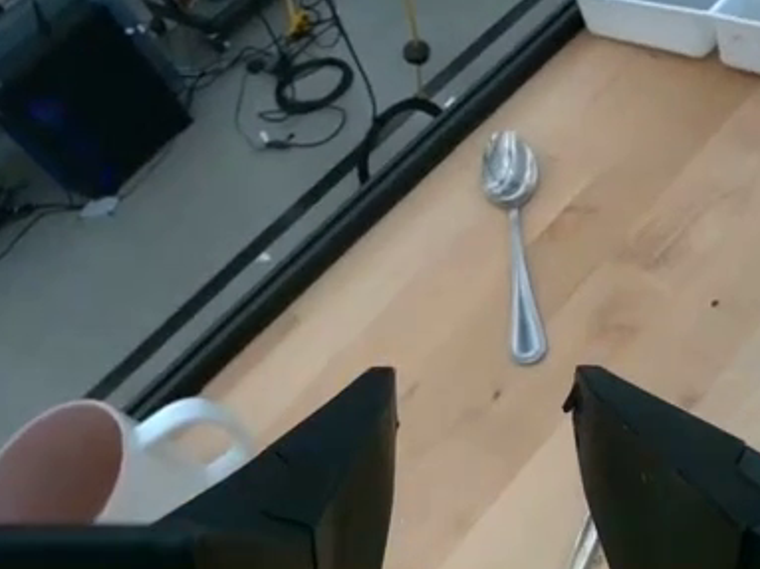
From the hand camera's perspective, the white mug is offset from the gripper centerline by 16 centimeters down.
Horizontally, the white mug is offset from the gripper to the left.
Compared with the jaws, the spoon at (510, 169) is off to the right.
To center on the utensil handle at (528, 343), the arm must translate right.
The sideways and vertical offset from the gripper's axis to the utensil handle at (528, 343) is 5 centimeters right and 10 centimeters down.
